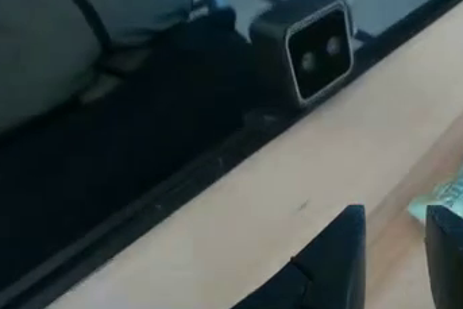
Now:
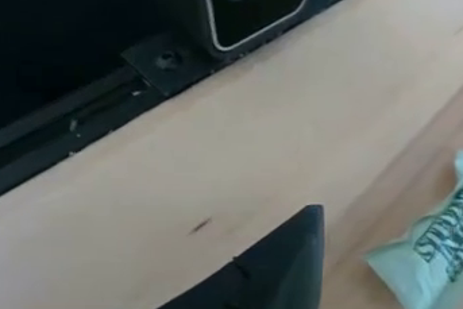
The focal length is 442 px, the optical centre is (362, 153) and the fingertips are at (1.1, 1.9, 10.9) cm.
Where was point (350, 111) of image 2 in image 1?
[392, 128]
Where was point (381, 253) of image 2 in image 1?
[419, 206]
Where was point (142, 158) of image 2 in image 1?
[261, 174]
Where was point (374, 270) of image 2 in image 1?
[416, 217]
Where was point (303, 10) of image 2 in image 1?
[352, 71]
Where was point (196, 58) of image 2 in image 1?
[288, 111]
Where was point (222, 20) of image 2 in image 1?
[301, 85]
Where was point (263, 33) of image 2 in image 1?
[327, 89]
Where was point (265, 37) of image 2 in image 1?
[329, 91]
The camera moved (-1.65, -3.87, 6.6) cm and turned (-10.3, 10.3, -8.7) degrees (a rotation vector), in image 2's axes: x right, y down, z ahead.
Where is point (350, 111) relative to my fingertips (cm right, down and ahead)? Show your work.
In image 1: (392, 128)
Lens distortion: small
With the camera's turn undone = (392, 128) rotated by (10.3, -10.3, 8.7) degrees = (322, 45)
Disparity in y = 45 - 111 = -66 px
Pixels from centre = 45 - 153 = -108 px
Depth = (focal length * move down - pixels from centre * move ahead) / disparity = (442 * (-3.87) - (-108) * 6.6) / (-66) = (-1710.54 - (-712.8)) / (-66) = -997.74 / (-66) = 15.1 cm
Right of the camera = (x - centre x) * depth / focal length = (350 - 362) * 15.1 / 442 = -0.4 cm
Down from the camera = (y - centre y) * depth / focal length = (111 - 153) * 15.1 / 442 = -1.4 cm
From the fingertips = (right, down, depth) - fingertips = (-0.4, -1.4, 15.1) - (1.1, 1.9, 10.9) = (-1.5, -3.3, 4.2) cm
Would closing now pinch that exact spot? no
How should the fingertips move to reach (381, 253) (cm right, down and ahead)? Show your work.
In image 1: (419, 206)
Lens distortion: small
With the camera's turn undone = (419, 206) rotated by (10.3, -10.3, 8.7) degrees = (337, 128)
Disparity in y = 128 - 253 = -125 px
Pixels from centre = 128 - 153 = -25 px
Depth = (focal length * move down - pixels from centre * move ahead) / disparity = (442 * (-3.87) - (-25) * 6.6) / (-125) = (-1710.54 - (-165)) / (-125) = -1545.54 / (-125) = 12.4 cm
Right of the camera = (x - centre x) * depth / focal length = (381 - 362) * 12.4 / 442 = 0.5 cm
Down from the camera = (y - centre y) * depth / focal length = (253 - 153) * 12.4 / 442 = 2.8 cm
From the fingertips = (right, down, depth) - fingertips = (0.5, 2.8, 12.4) - (1.1, 1.9, 10.9) = (-0.6, 0.9, 1.5) cm
Would closing now pinch that exact spot? maybe
